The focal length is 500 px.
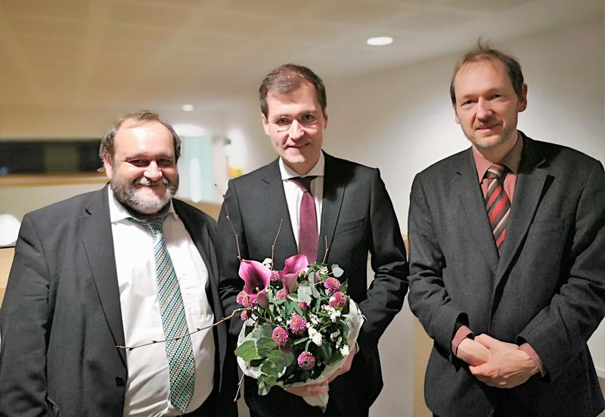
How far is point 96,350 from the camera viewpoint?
1.62 m

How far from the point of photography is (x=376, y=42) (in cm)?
247

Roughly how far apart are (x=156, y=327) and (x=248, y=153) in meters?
1.02

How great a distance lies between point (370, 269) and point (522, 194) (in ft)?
3.24

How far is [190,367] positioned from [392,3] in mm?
1819

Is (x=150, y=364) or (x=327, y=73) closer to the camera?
(x=150, y=364)

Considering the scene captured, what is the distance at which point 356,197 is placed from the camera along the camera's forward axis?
71.4 inches

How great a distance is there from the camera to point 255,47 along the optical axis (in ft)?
7.89

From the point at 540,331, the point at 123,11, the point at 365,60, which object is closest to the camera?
the point at 540,331

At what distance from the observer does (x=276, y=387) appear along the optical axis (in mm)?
1835

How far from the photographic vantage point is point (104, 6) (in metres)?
2.11

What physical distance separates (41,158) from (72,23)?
592 millimetres

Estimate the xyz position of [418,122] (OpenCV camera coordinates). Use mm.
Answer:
(587, -436, 2541)

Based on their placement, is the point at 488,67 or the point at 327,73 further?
the point at 327,73

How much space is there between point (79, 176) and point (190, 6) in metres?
0.89

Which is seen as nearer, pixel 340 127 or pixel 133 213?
pixel 133 213

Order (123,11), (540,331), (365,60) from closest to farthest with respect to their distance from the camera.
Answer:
(540,331) < (123,11) < (365,60)

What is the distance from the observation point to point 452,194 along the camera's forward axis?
1750 millimetres

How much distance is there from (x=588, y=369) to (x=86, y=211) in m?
1.81

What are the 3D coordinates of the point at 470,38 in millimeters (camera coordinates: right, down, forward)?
(798, -811, 2393)

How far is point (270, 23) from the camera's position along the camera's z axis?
235 centimetres

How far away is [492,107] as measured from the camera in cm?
171

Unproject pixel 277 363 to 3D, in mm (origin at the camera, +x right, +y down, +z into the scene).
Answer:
(-76, 465, 1506)
